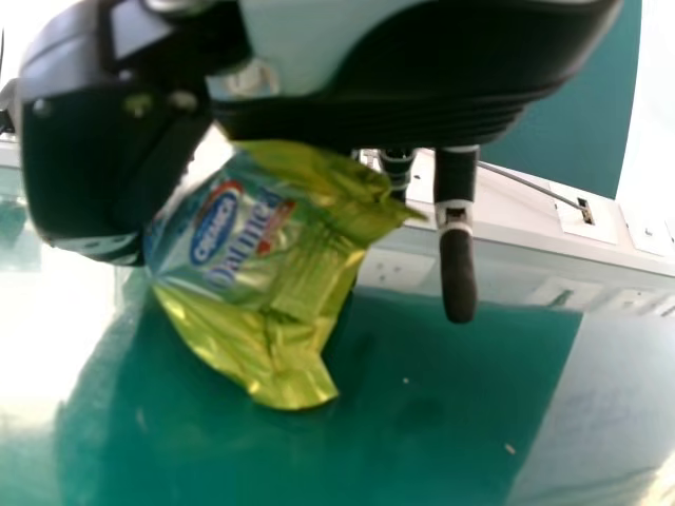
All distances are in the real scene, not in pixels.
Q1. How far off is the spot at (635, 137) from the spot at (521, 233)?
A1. It's about 33.5 centimetres.

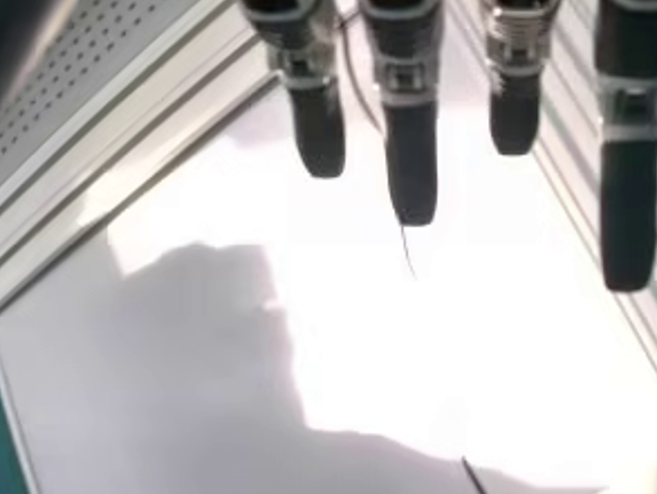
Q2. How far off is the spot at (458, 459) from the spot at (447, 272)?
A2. It's about 15.0 centimetres.

